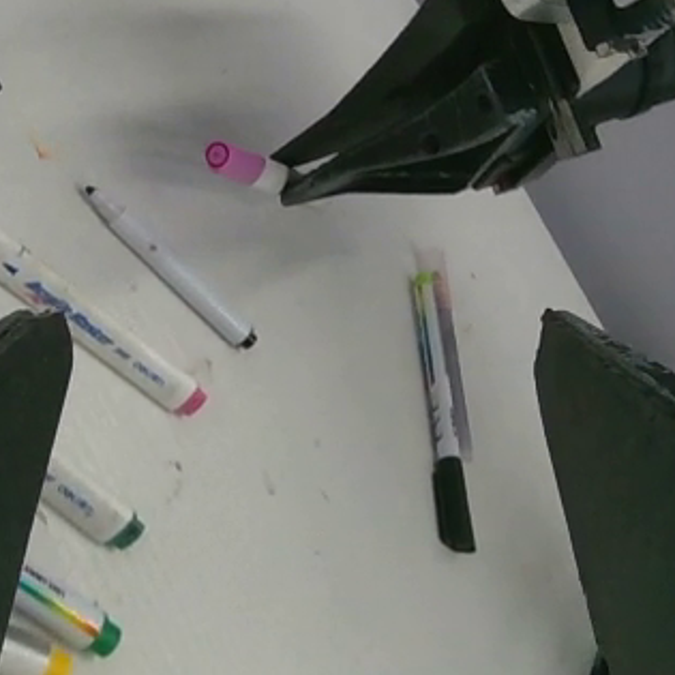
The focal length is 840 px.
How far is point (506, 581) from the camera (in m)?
0.392
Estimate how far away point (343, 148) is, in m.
0.337
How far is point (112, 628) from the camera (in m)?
0.224
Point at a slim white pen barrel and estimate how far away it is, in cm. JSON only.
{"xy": [136, 236], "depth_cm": 29.9}
